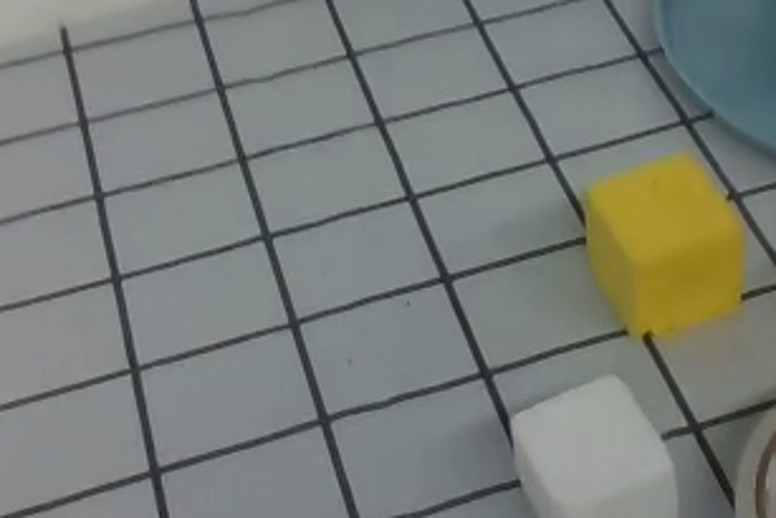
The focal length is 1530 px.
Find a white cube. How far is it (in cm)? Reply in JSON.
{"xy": [592, 458], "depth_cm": 38.6}
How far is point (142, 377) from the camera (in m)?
0.451
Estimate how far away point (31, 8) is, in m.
0.568
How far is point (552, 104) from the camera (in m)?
0.534
